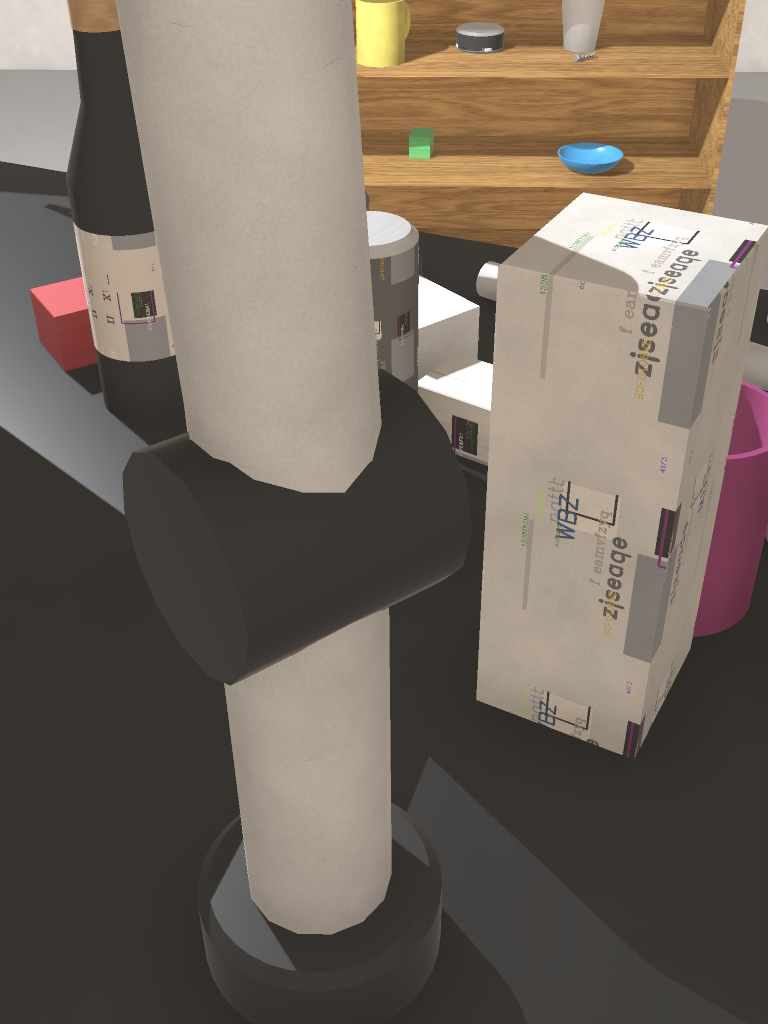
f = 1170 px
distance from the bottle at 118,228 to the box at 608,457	334 millimetres
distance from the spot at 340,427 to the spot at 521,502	173 millimetres
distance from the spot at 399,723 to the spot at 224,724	73 millimetres
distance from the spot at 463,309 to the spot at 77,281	259 millimetres
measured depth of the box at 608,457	399 millimetres
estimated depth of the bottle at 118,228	616 millimetres
